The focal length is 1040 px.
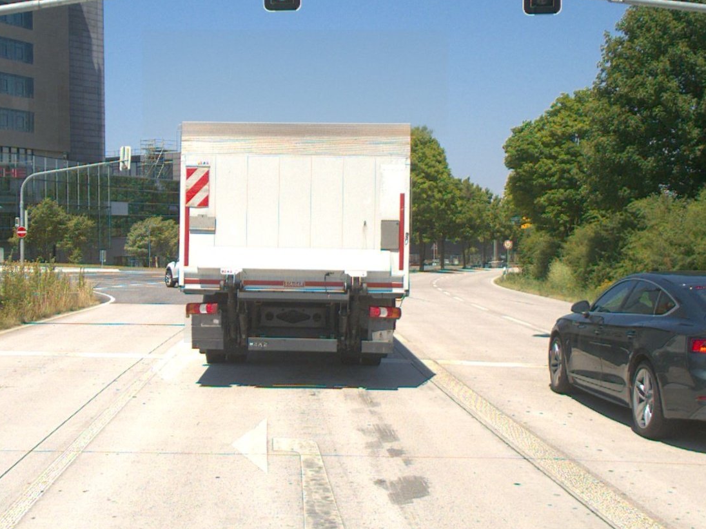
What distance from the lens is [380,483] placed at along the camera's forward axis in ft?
23.1

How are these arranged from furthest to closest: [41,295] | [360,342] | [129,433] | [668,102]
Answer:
[668,102] > [41,295] > [360,342] > [129,433]

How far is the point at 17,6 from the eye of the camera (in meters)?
17.7

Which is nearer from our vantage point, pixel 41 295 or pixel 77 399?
pixel 77 399

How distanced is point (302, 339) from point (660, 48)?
35.5m

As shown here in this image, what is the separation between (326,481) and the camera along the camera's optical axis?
703cm

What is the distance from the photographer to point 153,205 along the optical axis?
1080cm

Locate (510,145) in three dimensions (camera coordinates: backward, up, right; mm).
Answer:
(-66495, 7134, 9896)

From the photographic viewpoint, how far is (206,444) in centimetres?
822

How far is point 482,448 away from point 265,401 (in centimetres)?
295

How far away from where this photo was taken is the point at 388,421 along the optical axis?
31.3ft

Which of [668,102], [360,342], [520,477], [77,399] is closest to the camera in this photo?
[520,477]

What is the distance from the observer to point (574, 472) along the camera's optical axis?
24.9 feet

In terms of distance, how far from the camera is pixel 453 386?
12.2m

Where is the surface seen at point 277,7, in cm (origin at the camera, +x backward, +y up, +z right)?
(-1777, 421, -130)

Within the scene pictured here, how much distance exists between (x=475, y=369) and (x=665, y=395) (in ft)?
17.0

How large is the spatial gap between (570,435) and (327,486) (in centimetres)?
296

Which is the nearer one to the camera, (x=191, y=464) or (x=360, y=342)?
(x=191, y=464)

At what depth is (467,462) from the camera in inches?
306

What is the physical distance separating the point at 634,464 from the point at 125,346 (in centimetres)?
992

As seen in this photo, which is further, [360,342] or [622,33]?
[622,33]

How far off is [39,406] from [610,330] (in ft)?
18.4

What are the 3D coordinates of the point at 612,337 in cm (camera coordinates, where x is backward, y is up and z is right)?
(-1023, -67, 247)
